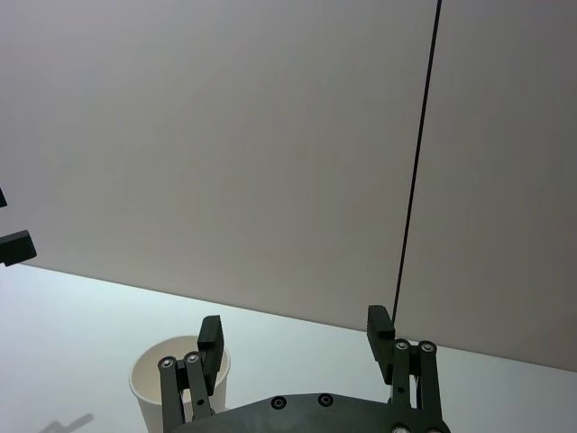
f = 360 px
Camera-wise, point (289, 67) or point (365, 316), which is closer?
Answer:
point (289, 67)
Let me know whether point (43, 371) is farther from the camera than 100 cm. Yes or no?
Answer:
no
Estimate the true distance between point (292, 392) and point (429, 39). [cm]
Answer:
44.9 cm
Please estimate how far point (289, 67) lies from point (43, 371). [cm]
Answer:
51.8 cm
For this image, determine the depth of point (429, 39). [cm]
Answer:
39.5 cm
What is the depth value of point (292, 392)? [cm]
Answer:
44.3 cm
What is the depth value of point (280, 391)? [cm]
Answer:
44.4 cm
